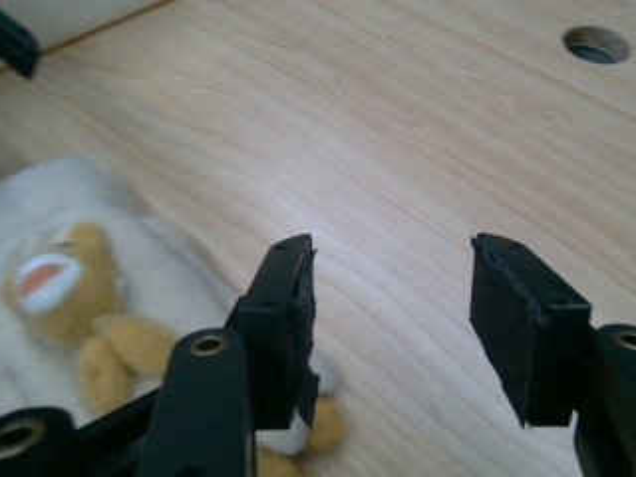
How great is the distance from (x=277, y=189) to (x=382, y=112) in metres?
0.09

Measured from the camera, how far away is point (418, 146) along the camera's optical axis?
26.3 cm

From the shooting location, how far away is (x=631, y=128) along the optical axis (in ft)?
0.85

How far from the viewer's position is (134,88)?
311 millimetres

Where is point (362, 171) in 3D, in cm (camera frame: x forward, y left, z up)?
(25.4, -2.7, 3.9)

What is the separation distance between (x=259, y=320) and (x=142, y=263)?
0.13 metres

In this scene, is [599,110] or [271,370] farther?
[599,110]

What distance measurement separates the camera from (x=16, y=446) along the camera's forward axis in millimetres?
58

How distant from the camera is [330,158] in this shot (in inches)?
10.32

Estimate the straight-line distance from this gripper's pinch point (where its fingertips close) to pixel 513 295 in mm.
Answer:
40

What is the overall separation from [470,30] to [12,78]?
337 millimetres

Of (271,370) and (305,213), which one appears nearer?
(271,370)

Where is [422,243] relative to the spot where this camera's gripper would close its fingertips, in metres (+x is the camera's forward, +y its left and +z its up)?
(0.114, -0.036, 0.004)

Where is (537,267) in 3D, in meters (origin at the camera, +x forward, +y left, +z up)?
(0.079, -0.042, -0.005)

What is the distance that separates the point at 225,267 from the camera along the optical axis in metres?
0.23

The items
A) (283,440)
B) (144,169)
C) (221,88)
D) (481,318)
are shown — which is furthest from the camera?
(221,88)

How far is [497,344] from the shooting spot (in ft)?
0.27

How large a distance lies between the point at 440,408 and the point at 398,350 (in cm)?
3.0

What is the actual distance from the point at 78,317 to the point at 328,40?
262 mm

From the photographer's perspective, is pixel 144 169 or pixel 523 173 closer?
pixel 523 173

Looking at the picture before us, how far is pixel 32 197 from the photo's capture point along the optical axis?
0.20 metres

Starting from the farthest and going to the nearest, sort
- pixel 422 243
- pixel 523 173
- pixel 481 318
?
pixel 523 173 > pixel 422 243 > pixel 481 318

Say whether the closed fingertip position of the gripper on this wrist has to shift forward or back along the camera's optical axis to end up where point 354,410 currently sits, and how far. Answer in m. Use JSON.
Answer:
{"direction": "forward", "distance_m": 0.071}

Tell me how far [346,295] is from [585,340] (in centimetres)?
14.9

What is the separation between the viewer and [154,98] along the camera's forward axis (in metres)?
0.30

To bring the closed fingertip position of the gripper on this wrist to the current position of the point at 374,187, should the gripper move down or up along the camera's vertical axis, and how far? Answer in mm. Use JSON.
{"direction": "up", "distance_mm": 36}

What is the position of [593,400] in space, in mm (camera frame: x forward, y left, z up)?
(64, -43, -25)
